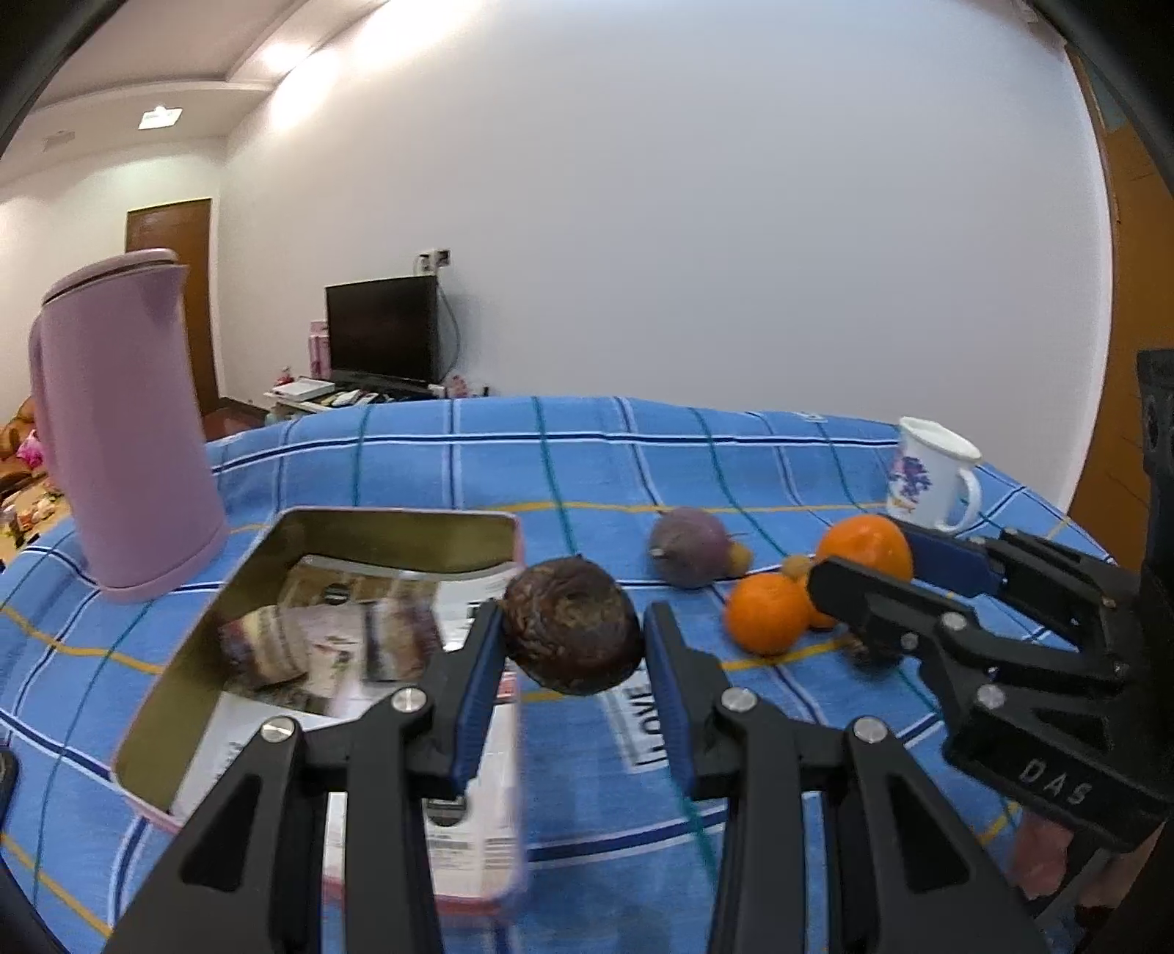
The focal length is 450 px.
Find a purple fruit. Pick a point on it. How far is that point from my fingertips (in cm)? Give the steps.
Where the fingertips would meet: pixel (574, 618), depth: about 13.1 cm
Purple fruit: pixel (690, 547), depth: about 25.3 cm
Forward = object depth - fingertip depth = 25.3 - 13.1 = 12.2 cm
Right of the fingertips: about 6.7 cm
Down from the fingertips: about -0.8 cm
Distance = sqrt(forward^2 + right^2 + down^2) = sqrt(12.2^2 + 6.7^2 + (-0.8)^2) = 13.9 cm
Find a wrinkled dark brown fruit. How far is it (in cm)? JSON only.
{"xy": [573, 635], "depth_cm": 10.3}
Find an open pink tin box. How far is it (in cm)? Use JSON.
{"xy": [400, 523], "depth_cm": 24.4}
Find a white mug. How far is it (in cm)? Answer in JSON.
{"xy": [928, 473], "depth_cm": 32.5}
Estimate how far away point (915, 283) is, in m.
0.88
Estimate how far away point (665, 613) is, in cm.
11.0
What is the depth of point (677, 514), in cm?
26.7
